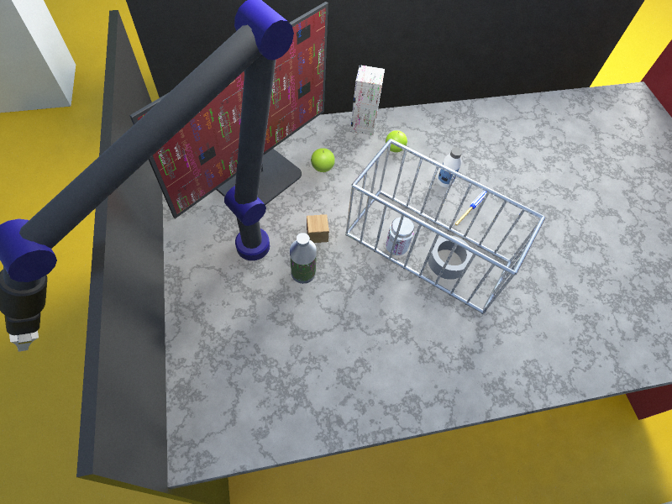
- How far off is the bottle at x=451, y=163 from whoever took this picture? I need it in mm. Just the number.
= 1301
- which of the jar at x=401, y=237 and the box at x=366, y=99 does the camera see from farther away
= box
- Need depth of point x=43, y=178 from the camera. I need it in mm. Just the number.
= 2418
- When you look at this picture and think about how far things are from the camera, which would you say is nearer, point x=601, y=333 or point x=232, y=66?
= point x=232, y=66
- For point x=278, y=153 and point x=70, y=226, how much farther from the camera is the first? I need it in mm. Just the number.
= 678
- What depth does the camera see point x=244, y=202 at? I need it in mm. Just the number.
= 1039
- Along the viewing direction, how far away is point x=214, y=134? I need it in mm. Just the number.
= 1094
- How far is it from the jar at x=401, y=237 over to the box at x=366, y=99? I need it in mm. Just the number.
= 452
